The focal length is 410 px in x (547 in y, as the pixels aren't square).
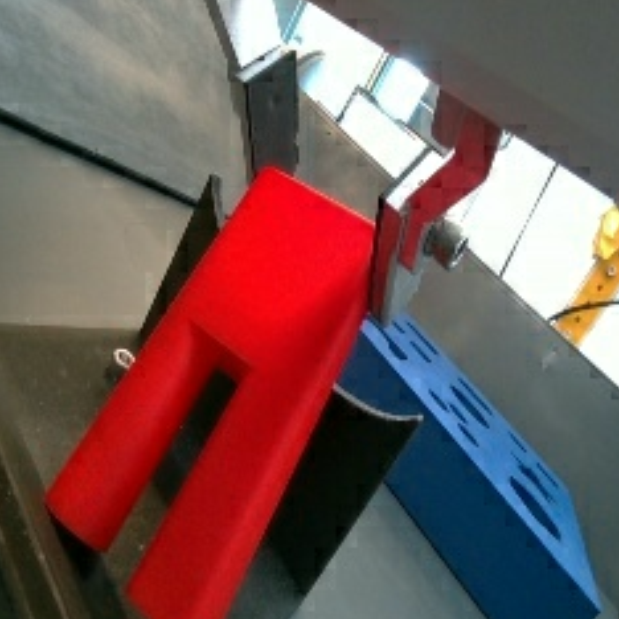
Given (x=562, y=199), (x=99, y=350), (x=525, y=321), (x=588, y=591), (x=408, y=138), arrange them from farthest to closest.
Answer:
(x=408, y=138) > (x=562, y=199) > (x=525, y=321) > (x=588, y=591) > (x=99, y=350)

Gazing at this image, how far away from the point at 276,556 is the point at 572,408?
465mm

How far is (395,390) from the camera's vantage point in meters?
0.28

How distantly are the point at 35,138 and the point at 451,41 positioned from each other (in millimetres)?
307

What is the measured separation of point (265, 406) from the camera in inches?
4.04

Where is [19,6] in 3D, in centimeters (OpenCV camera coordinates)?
(-19.7, -15.5, 27.9)

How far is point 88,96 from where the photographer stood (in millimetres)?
318

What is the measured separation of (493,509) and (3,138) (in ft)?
1.14

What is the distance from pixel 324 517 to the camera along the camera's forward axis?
0.15 m

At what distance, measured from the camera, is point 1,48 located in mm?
265

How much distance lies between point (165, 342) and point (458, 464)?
0.21 meters

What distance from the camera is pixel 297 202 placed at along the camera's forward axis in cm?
12.6

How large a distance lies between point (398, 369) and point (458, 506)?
3.00 inches

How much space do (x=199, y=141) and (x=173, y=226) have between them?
0.11m

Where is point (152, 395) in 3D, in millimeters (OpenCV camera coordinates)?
(-41, 17, 108)

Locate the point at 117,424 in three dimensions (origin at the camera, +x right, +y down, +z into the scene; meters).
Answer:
(-0.049, 0.022, 0.105)

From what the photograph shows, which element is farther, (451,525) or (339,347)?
(451,525)

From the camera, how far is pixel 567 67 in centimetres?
6.2

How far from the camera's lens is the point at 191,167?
1.357ft

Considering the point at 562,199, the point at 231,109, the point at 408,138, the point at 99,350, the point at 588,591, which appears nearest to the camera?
the point at 99,350

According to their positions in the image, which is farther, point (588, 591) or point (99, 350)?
point (588, 591)

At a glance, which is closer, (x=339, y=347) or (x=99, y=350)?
(x=339, y=347)

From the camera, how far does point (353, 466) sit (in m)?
0.15
